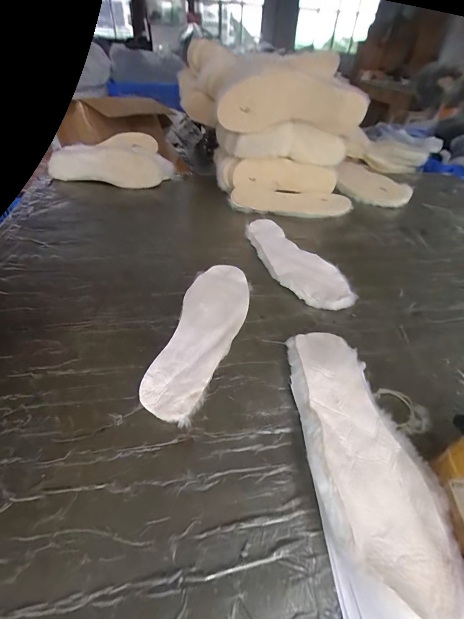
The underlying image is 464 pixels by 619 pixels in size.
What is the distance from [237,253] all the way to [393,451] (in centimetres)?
40.1

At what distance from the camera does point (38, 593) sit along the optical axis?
21.6 cm

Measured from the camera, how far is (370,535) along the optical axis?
0.23 m

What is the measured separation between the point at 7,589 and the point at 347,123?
2.850ft

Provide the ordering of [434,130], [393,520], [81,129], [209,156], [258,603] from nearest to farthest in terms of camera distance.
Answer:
1. [258,603]
2. [393,520]
3. [209,156]
4. [81,129]
5. [434,130]

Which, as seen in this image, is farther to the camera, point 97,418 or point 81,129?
point 81,129

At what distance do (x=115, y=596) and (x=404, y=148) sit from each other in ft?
3.95

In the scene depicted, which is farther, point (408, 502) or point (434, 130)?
point (434, 130)

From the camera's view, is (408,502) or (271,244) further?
(271,244)

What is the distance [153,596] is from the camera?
0.22 metres

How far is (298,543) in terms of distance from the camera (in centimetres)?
24.9

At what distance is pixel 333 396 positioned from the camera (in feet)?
1.06

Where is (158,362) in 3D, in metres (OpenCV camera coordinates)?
(-0.087, 0.062, 0.350)

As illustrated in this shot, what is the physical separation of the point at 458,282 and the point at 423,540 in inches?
18.02

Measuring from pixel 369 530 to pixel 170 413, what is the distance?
0.654 ft

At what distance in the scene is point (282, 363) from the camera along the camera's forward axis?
384 mm

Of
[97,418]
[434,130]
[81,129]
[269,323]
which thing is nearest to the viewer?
[97,418]

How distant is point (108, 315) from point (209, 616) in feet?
1.12

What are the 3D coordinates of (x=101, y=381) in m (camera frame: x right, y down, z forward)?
(-0.151, 0.084, 0.346)

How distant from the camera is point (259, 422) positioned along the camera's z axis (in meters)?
0.33

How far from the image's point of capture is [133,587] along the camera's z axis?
22.3cm

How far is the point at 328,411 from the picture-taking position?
1.031 ft

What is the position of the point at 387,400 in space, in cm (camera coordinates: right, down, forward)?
(18.8, 11.0, 36.0)
